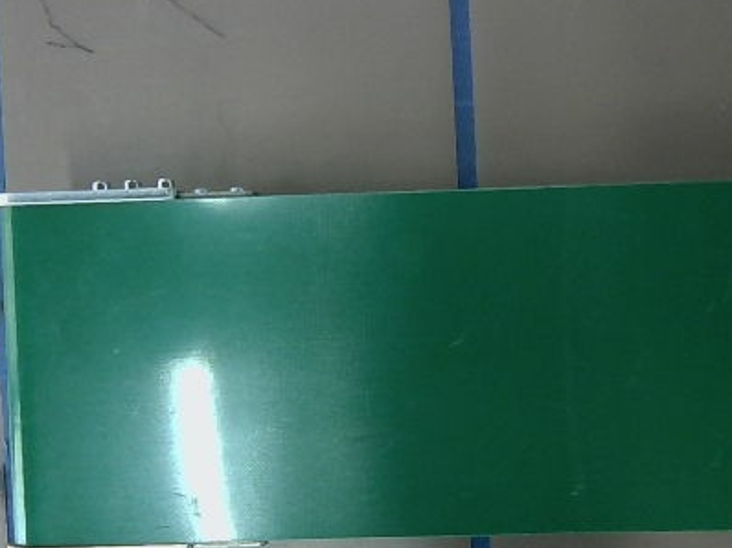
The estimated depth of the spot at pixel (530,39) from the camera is 43.4 cm.
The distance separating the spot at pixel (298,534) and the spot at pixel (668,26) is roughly 30.6 cm.
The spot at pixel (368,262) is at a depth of 37.0 cm.
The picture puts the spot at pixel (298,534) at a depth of 36.6 cm.
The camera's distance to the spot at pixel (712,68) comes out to 43.1 cm.
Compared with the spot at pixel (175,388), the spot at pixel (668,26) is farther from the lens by 6.1 cm.
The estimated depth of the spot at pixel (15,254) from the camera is 37.2 cm.
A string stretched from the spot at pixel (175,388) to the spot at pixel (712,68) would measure 30.6 cm.
